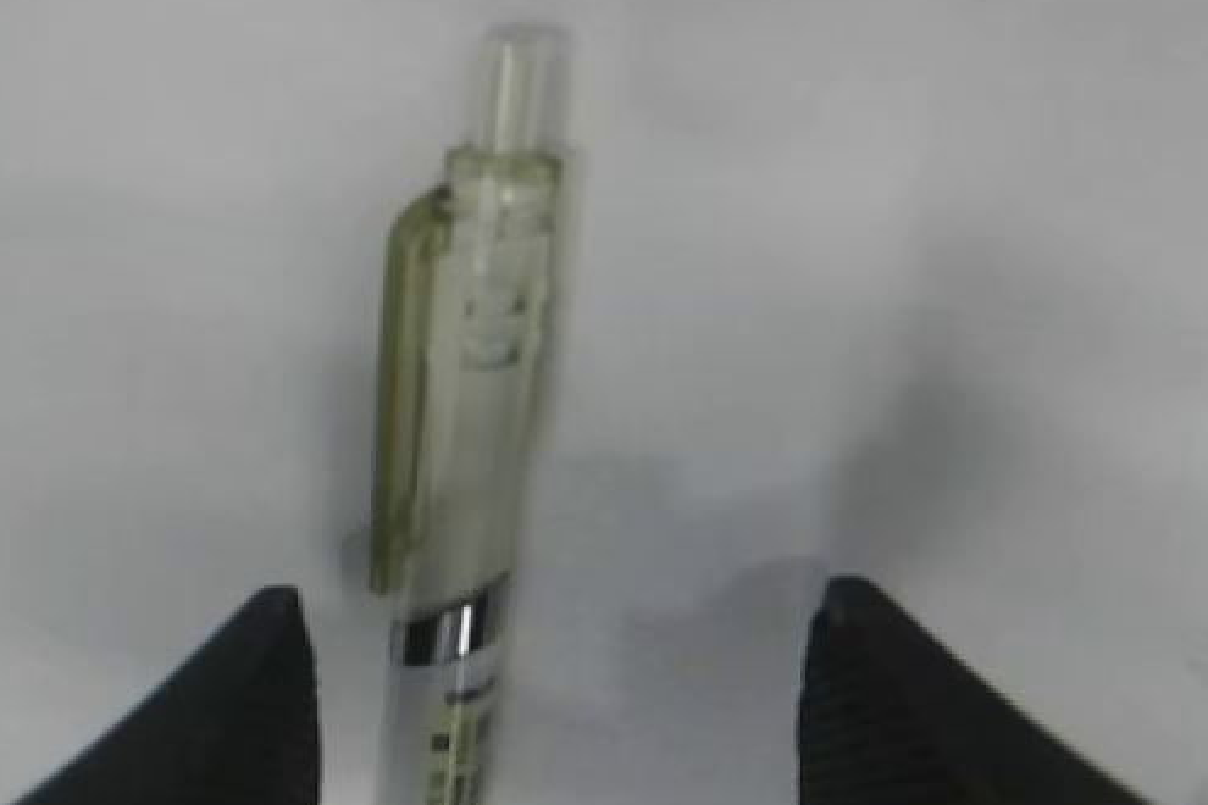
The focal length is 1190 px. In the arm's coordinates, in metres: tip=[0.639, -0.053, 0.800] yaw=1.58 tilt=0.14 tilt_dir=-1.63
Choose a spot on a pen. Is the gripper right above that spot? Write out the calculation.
Pen: pixel (462, 562)
Going straight down, the gripper lands at: (558, 573)
Offset right in the image ≈ -0.009 m
Offset up in the image ≈ 0.005 m
Image right, in the arm's axes = (cos(yaw), sin(yaw)) = (cos(1.58), sin(1.58)) = (-0.009, 1.000)
Image up, in the arm's axes = (-sin(yaw), cos(yaw)) = (-1.000, -0.009)
Move = offset right × image right + offset up × image up = -0.009 × (-0.009, 1.000) + 0.005 × (-1.000, -0.009) = (-0.005, -0.009) m
Goal = tip + move = (0.639, -0.053) + (-0.005, -0.009) = (0.634, -0.062) m
Length of the move = √((-0.005)² + (-0.009)²) = 0.010 m
Lined up (within 0.02 m)? 0.010 < 0.02, so yes
